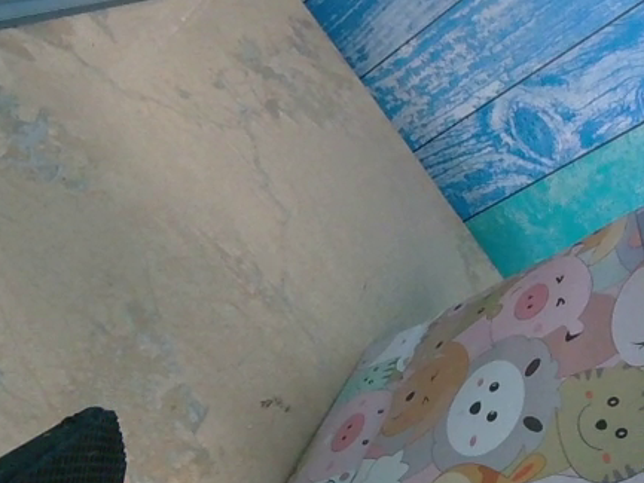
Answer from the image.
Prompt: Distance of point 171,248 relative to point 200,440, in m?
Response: approx. 0.108m

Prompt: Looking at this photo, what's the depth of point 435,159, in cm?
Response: approx. 61.2cm

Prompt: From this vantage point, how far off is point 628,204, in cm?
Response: approx. 54.8cm

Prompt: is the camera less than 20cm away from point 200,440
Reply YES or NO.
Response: NO

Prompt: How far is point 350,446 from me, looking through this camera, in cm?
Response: approx. 30.9cm

